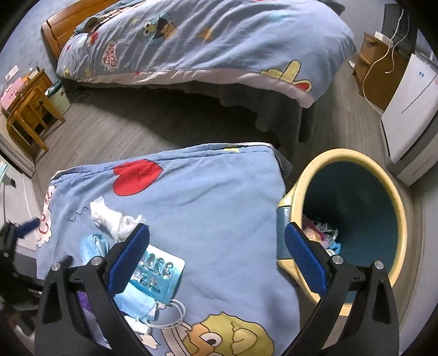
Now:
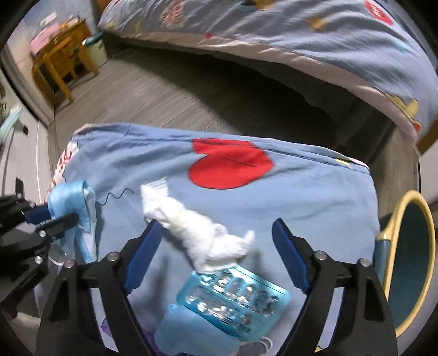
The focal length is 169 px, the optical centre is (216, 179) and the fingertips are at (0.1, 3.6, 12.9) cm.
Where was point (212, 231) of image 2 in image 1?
[124, 221]
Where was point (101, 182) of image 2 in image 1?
[70, 207]
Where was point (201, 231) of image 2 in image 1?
[113, 220]
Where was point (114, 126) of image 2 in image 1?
[73, 169]
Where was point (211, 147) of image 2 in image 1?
[124, 169]
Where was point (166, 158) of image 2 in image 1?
[101, 183]
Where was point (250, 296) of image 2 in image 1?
[153, 263]
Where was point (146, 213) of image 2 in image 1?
[92, 218]
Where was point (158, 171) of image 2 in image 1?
[98, 192]
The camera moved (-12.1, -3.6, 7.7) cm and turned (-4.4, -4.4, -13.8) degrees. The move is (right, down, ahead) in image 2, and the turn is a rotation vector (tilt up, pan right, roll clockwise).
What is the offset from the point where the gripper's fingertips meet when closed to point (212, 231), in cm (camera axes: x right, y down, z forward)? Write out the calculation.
Match in image 1: (124, 221)
Lens distortion: too large to triangulate
Depth by eye ≈ 13.3 cm
Right of the camera ≈ -0.3 cm
Down from the camera ≈ 4.3 cm
Offset = (right, down, depth) - fingertips = (-0.3, 4.3, 13.3) - (0.1, 3.6, 12.9) = (-0.4, 0.7, 0.4) cm
Would the fingertips close on that exact spot? yes
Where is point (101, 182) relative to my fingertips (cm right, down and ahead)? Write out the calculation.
Match in image 1: (70, 207)
Lens distortion: too large to triangulate
Depth by eye ≈ 17.9 cm
Right of the camera ≈ -14.8 cm
Down from the camera ≈ 0.3 cm
Offset = (right, down, depth) - fingertips = (-14.8, 0.3, 17.9) - (0.1, 3.6, 12.9) = (-14.9, -3.3, 5.0) cm
Would the fingertips close on that exact spot? no
